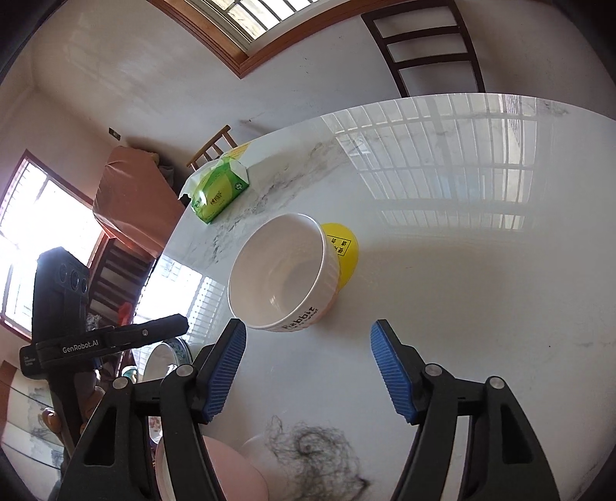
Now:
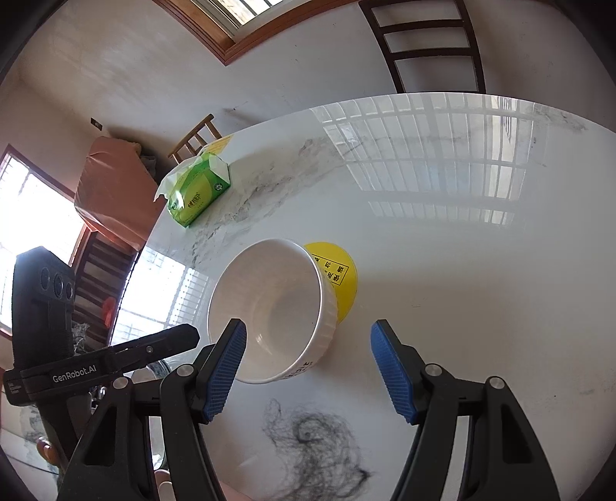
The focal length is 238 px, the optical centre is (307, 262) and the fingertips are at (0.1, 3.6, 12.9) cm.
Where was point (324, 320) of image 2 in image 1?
[324, 278]
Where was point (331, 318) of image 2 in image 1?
[331, 280]
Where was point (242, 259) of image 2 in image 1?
[258, 236]
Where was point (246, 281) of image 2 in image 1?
[263, 253]
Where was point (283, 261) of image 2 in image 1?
[294, 233]
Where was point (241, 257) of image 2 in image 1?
[258, 234]
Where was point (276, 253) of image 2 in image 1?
[288, 227]
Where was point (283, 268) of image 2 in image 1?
[294, 240]
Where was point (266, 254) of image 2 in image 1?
[280, 229]
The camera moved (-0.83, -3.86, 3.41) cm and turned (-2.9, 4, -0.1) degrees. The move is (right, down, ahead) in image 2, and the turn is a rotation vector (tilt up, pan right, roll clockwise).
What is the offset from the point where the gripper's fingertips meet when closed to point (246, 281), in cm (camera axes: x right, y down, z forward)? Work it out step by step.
Match in image 1: (263, 253)
Lens distortion: small
Corrected for the turn = (263, 253) rotated by (2.9, -4, 0.1) degrees = (245, 241)
Disparity in y = 241 - 281 = -40 px
Pixels from centre = 241 - 262 = -21 px
Depth = (focal length * move down - pixels from centre * move ahead) / disparity = (238 * (-3.86) - (-21) * 3.41) / (-40) = (-918.68 - (-71.61)) / (-40) = -847.07 / (-40) = 21.2 cm
Right of the camera: about -5.6 cm
Down from the camera: about 1.8 cm
From the fingertips = (right, down, depth) - fingertips = (-5.6, 1.8, 21.2) - (0.1, 3.6, 12.9) = (-5.7, -1.8, 8.3) cm
Would closing now pinch that exact spot? no
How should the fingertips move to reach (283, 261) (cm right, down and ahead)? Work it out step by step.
Match in image 1: (294, 233)
Lens distortion: small
Corrected for the turn = (294, 233) rotated by (2.9, -4, 0.1) degrees = (277, 220)
Disparity in y = 220 - 261 = -41 px
Pixels from centre = 220 - 262 = -42 px
Depth = (focal length * move down - pixels from centre * move ahead) / disparity = (238 * (-3.86) - (-42) * 3.41) / (-41) = (-918.68 - (-143.22)) / (-41) = -775.46 / (-41) = 18.9 cm
Right of the camera = (x - centre x) * depth / focal length = (283 - 307) * 18.9 / 238 = -1.9 cm
Down from the camera = (y - centre y) * depth / focal length = (261 - 262) * 18.9 / 238 = -0.1 cm
From the fingertips = (right, down, depth) - fingertips = (-1.9, -0.1, 18.9) - (0.1, 3.6, 12.9) = (-2.0, -3.7, 6.0) cm
Would closing now pinch that exact spot? no
